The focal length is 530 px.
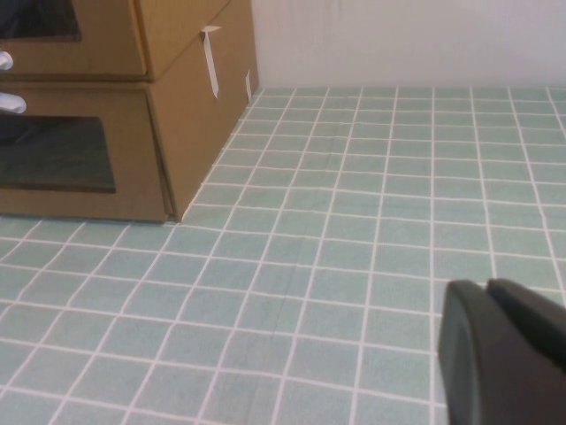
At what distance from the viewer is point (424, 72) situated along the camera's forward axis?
0.752 metres

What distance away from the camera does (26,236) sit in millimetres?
526

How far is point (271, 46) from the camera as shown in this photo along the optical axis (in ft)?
2.530

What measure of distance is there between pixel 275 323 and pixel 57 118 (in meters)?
0.272

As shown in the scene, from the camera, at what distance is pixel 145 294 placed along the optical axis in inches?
17.51

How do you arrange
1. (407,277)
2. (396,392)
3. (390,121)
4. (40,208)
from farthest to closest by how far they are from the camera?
(390,121) > (40,208) > (407,277) > (396,392)

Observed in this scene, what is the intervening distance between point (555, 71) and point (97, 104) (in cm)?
59.7

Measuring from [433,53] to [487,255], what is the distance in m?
0.384

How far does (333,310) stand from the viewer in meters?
0.413

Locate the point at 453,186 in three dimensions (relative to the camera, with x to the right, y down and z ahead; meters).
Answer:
(0.180, -0.033, 0.545)

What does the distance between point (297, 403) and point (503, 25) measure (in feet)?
1.915

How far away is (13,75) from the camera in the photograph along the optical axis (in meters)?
0.465

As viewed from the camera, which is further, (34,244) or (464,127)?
(464,127)

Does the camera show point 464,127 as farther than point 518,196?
Yes

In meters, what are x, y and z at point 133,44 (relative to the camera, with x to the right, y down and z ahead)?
(-0.113, -0.139, 0.429)

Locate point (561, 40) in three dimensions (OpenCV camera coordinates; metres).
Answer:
(0.370, -0.232, 0.699)

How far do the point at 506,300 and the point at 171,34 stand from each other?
44.0 centimetres

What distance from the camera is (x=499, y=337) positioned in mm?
83

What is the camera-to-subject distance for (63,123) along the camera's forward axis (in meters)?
0.487

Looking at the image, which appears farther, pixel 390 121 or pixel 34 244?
pixel 390 121

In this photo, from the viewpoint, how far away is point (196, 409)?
0.349 m

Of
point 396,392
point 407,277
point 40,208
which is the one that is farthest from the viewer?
point 40,208

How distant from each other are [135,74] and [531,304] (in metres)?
0.407
